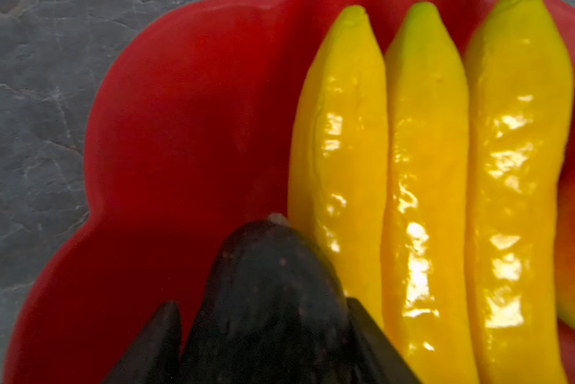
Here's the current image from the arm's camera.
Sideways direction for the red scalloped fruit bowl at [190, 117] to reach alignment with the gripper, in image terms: right.
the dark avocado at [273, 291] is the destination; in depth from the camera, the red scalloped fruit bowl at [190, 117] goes closer
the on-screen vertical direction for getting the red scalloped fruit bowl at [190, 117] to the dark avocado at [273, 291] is down
